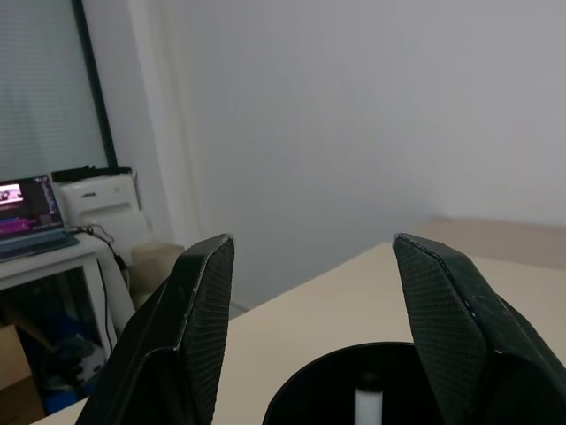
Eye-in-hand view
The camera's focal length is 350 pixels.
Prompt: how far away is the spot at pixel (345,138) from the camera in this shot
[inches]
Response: 32.2 in.

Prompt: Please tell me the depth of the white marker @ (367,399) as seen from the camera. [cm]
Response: Looks like 14.9 cm.

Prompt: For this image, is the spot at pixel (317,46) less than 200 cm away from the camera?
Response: Yes

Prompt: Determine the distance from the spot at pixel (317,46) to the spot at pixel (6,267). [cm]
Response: Estimated: 98.7 cm.

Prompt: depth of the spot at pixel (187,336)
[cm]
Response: Approximately 6.1 cm.

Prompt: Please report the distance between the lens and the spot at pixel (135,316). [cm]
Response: Around 6.6 cm.

